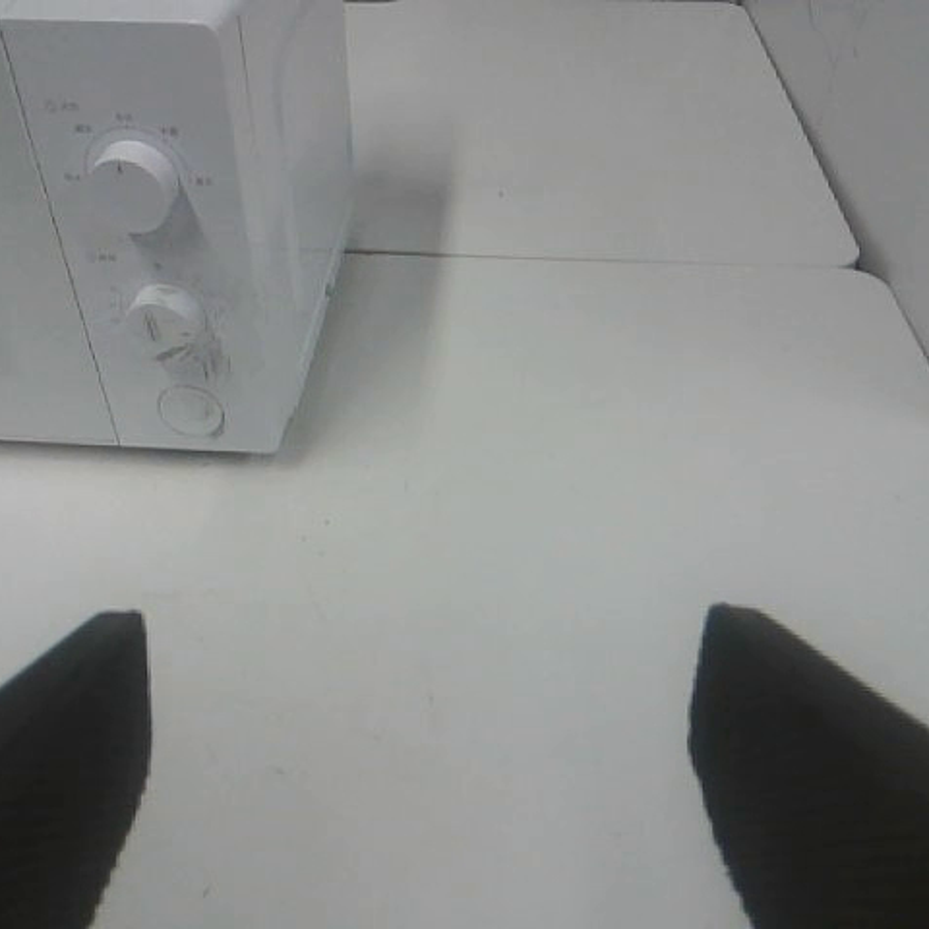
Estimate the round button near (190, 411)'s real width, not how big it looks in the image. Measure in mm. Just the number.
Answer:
36
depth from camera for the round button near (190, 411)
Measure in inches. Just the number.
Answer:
20.7
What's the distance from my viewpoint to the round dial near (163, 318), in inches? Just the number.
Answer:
18.4
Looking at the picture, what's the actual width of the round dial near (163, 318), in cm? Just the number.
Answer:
3.2
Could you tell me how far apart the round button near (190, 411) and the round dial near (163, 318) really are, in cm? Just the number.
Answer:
7.4
